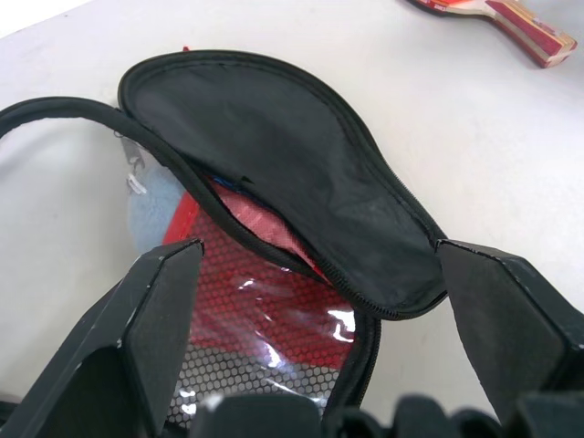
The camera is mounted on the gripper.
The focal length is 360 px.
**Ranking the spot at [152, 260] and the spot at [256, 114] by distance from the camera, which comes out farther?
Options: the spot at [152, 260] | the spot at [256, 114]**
the spot at [256, 114]

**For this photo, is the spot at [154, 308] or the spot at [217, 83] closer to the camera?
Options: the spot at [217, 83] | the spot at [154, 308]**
the spot at [154, 308]

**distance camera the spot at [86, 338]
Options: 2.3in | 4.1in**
2.3in

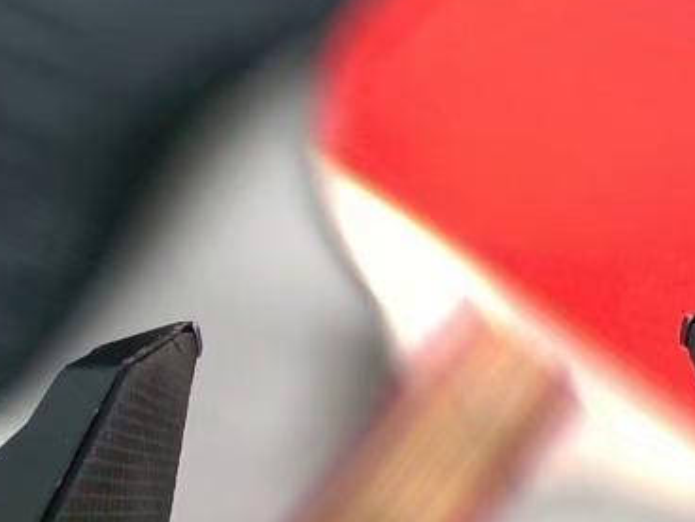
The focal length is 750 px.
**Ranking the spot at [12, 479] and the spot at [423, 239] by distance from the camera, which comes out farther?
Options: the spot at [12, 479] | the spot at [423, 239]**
the spot at [423, 239]

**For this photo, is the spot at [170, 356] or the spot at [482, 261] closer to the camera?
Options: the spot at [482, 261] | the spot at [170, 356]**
the spot at [170, 356]

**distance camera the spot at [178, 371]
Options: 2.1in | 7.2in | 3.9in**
3.9in

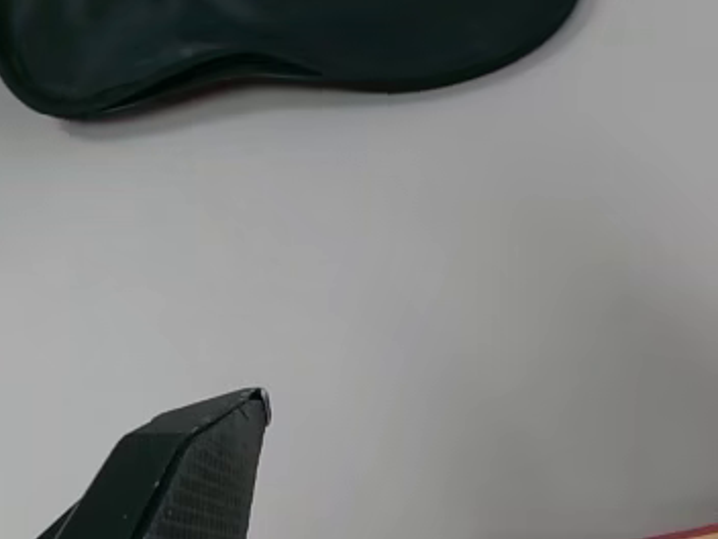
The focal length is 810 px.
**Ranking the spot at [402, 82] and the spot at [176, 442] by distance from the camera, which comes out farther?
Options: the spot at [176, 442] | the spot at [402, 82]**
the spot at [402, 82]

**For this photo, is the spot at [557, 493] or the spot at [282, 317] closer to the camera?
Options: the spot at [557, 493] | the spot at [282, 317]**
the spot at [557, 493]

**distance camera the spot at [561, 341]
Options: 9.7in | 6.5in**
9.7in

